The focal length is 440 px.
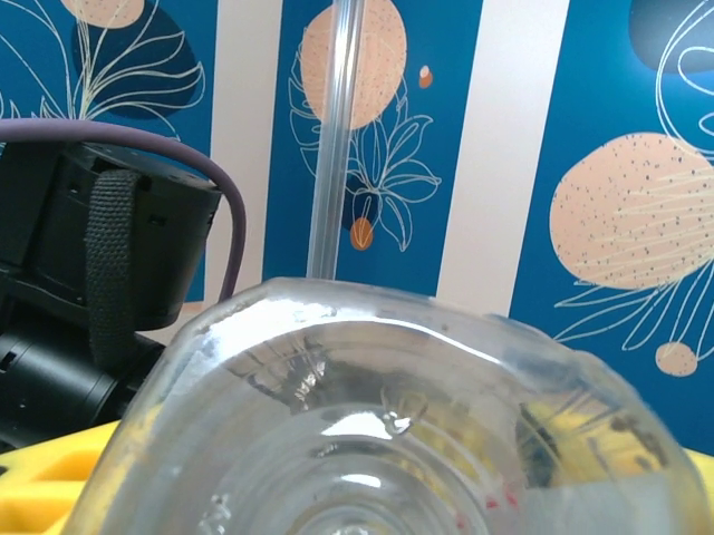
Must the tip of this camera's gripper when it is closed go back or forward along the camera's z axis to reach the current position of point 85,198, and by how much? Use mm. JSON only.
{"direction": "forward", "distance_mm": 52}

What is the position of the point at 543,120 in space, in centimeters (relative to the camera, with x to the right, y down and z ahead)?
(23.3, -18.1, 53.8)

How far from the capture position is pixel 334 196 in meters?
0.83

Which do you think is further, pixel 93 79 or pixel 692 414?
pixel 93 79

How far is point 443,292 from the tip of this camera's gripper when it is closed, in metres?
0.59

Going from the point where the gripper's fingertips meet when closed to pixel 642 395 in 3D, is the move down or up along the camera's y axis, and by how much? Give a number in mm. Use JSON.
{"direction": "down", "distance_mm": 104}

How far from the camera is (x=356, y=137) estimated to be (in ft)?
2.62

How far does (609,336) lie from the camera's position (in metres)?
0.49

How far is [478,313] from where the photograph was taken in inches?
24.44

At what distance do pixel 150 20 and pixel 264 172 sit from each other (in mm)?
268

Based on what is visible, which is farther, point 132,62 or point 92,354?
point 132,62

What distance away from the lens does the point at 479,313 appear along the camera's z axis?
2.031 feet

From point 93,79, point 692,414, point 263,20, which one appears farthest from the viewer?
point 263,20

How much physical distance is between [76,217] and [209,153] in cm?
57.6

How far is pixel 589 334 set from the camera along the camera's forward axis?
0.51 meters

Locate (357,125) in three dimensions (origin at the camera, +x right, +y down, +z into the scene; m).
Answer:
(0.005, -0.258, 0.795)

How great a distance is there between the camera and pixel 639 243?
46.5 cm

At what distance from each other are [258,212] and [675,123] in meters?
0.59

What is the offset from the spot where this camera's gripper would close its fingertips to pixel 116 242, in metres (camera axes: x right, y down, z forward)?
(-0.080, -0.042, 0.050)

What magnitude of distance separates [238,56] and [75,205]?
0.62 metres

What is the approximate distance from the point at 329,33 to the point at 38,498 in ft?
2.78

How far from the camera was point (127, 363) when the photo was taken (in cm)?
16.1

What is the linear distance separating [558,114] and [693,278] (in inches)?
9.25

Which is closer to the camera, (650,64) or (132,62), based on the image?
(650,64)

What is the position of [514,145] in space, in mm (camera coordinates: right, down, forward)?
(208, -159, 568)

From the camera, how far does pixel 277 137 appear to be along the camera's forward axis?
0.76 meters

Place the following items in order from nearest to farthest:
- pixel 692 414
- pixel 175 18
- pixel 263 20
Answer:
1. pixel 692 414
2. pixel 175 18
3. pixel 263 20
